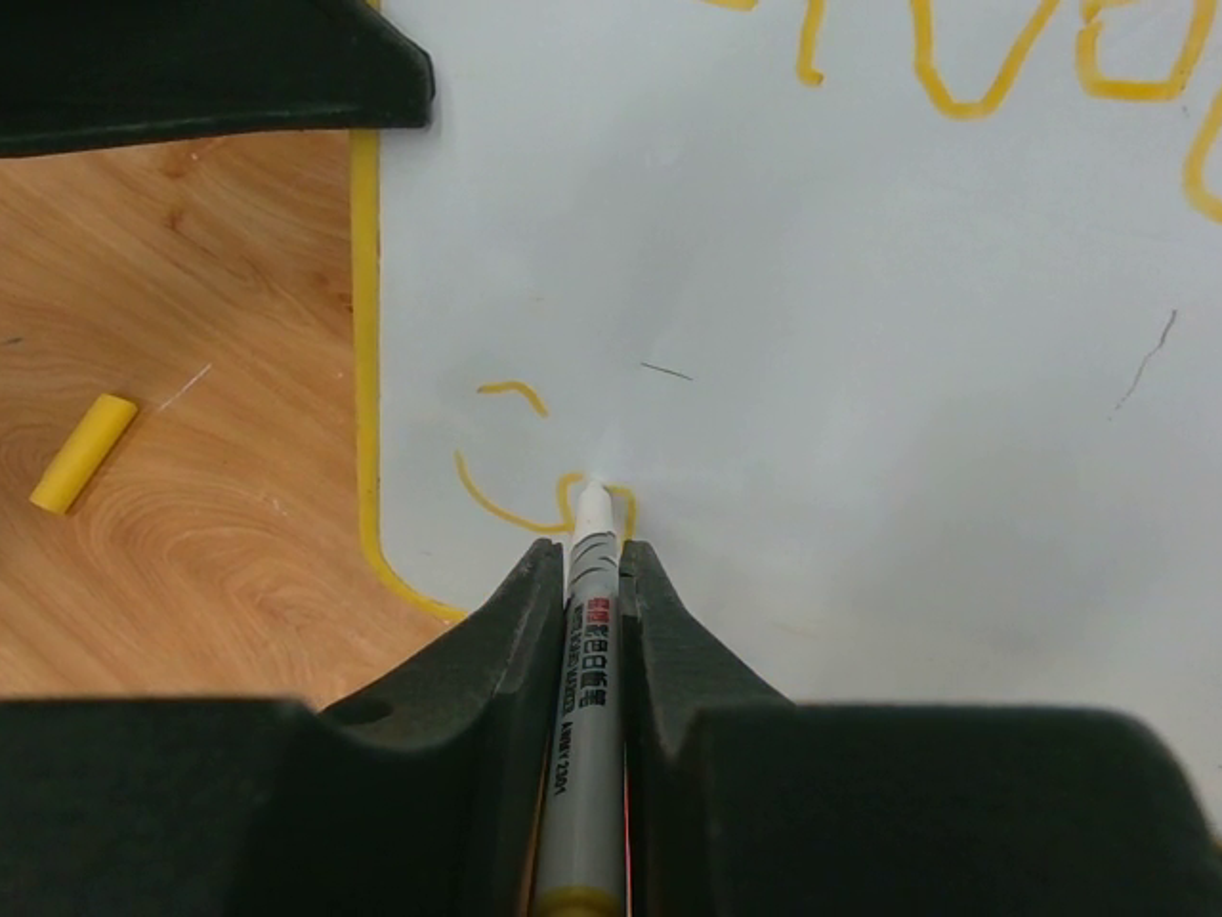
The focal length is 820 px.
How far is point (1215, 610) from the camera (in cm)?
18.5
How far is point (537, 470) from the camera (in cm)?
20.0
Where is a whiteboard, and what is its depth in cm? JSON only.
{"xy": [942, 281], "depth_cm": 15.1}
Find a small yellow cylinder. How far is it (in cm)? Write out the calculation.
Location: (109, 415)
Opposite edges: (44, 506), (122, 397)
Size in pixels = sqrt((122 - 44)^2 + (506 - 397)^2) = 134 px
True size: about 4.2 cm
Distance = focal length * true size / size in pixels = 820 * 4.2 / 134 = 25.7 cm
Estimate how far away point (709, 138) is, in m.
0.14
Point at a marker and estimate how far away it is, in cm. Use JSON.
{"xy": [577, 874], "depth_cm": 7.8}
